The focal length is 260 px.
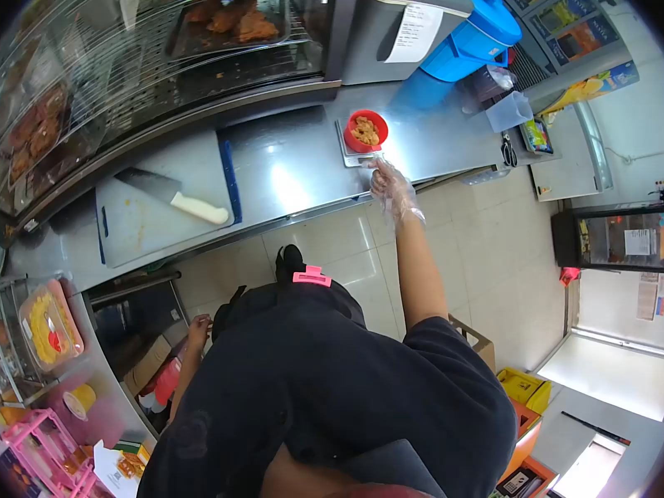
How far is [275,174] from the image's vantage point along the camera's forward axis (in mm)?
554

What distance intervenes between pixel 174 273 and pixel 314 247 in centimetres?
80.9

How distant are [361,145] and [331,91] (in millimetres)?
132

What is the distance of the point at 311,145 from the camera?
561mm

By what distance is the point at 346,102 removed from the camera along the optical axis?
2.030 feet

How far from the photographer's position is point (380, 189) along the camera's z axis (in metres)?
0.503

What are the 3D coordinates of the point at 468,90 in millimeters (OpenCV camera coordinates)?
(465, -536, 647)

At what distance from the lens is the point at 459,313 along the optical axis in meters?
1.586

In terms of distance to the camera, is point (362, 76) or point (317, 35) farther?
point (362, 76)

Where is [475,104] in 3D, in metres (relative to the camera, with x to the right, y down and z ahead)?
(0.504, -0.508, 0.682)

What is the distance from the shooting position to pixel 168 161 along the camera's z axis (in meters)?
0.458

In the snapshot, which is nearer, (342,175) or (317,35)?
(317,35)

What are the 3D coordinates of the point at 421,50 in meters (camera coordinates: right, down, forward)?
(0.181, -0.399, 0.371)

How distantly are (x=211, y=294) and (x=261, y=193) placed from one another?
96.4cm

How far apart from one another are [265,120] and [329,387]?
1.780 ft

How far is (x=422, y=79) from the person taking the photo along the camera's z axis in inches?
23.59

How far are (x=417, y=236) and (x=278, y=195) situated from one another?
1.042 ft

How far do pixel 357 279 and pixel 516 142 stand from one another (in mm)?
1059

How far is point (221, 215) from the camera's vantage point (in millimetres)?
459

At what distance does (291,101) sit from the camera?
18.21 inches
